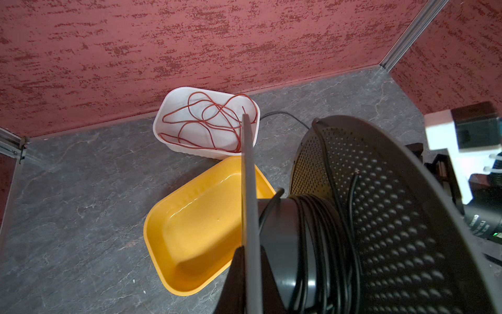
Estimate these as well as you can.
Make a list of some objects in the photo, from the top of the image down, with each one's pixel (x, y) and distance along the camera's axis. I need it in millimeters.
white plastic tray: [177, 98], 462 mm
red cord: [234, 126], 496 mm
yellow plastic tray: [192, 235], 376 mm

